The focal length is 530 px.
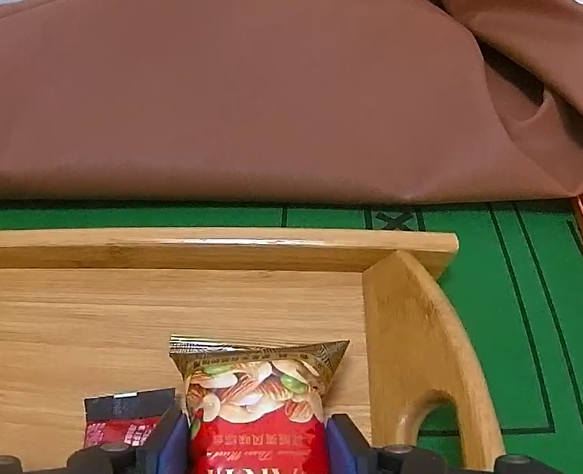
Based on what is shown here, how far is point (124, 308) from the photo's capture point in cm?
22.6

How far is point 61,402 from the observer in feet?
0.626

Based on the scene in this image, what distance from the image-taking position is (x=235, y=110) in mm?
293

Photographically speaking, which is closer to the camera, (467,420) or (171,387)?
(467,420)

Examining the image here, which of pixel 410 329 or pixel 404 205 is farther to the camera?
pixel 404 205

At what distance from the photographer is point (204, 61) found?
0.310m

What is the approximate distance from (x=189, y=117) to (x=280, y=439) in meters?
0.207

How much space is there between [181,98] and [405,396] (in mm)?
206

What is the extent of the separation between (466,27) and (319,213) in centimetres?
20.0

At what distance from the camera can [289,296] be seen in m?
0.232

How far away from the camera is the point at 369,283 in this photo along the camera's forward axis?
9.20 inches

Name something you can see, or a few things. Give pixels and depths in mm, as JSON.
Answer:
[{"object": "puffy red nut bag", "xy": [257, 459], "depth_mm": 126}]

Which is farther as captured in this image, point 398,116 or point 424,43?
point 424,43

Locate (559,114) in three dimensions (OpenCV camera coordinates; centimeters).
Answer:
(17.1, -8.2, 30.5)

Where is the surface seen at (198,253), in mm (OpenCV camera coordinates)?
(-42, 7, 239)

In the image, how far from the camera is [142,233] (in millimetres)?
240

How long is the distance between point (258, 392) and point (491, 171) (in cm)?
20.1

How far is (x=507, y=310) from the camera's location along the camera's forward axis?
0.786 feet
